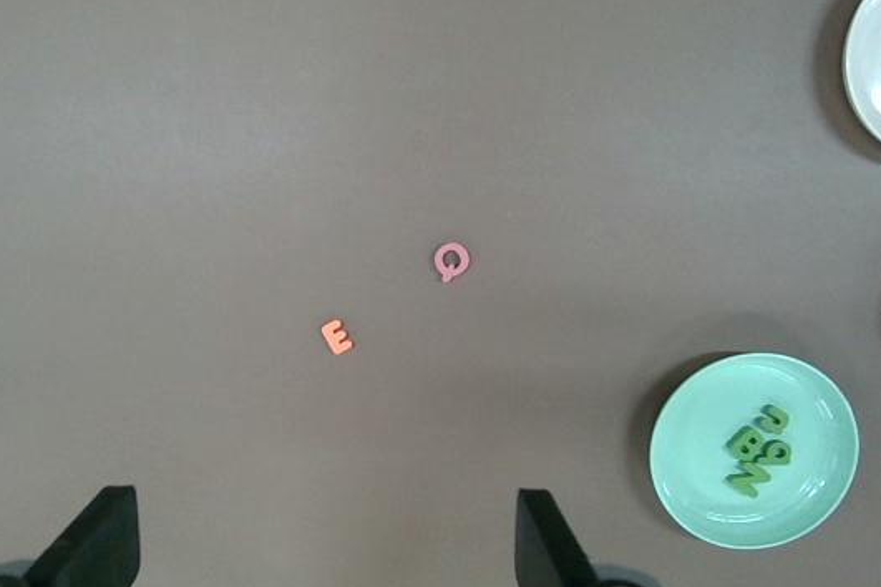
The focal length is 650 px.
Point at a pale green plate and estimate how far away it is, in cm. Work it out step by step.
Location: (720, 400)
Opposite edges: (651, 451), (858, 451)
Size in pixels = 858 - 651 = 207 px
Real size ≈ 19.7 cm
Distance from the camera = focal length × real size / size in pixels = 650 × 19.7 / 207 = 61.9 cm
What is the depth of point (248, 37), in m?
0.616
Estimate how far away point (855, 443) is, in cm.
61.5
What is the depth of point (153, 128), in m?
0.629
